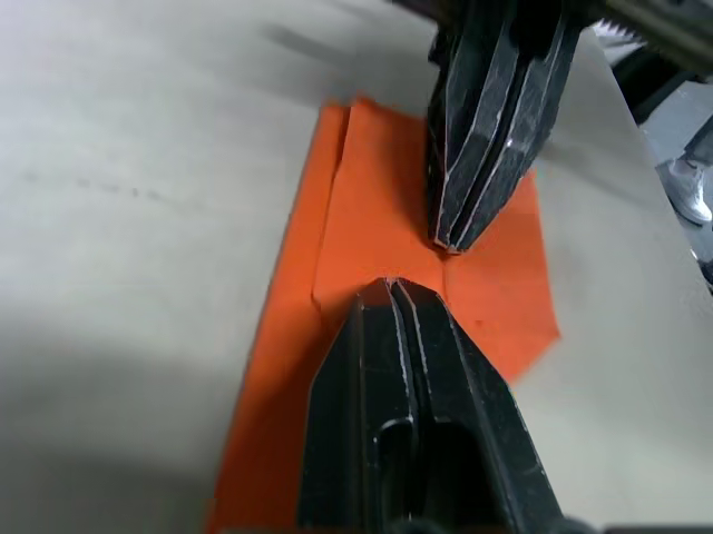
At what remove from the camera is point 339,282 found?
102 mm

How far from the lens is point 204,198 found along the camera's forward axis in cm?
10.6

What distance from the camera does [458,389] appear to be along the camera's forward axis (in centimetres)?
6.2

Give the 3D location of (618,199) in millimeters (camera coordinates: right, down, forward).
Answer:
(93, -24, 154)

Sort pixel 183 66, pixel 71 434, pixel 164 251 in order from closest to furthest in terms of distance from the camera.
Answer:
pixel 71 434, pixel 164 251, pixel 183 66

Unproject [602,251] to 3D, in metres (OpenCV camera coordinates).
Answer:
(0.075, -0.004, 0.133)

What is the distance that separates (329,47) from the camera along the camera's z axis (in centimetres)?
15.9

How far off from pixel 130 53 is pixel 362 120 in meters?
0.072

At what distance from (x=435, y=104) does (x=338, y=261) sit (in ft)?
0.167

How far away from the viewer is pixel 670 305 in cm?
12.8

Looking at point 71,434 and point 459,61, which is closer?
point 71,434

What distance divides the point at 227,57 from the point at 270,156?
46 millimetres

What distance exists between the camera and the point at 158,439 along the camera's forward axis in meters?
0.076

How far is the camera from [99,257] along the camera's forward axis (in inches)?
3.60

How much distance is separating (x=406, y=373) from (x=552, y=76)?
91 mm

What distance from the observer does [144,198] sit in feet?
0.334

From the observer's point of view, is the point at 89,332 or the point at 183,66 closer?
the point at 89,332

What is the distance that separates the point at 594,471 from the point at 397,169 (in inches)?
3.54

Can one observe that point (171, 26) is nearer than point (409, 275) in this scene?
No

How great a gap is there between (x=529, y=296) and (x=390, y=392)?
0.227 ft

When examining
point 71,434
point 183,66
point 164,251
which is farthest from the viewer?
point 183,66

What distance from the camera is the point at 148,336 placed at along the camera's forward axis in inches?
3.36

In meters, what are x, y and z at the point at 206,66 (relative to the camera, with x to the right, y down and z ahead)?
(-0.046, -0.062, 0.134)
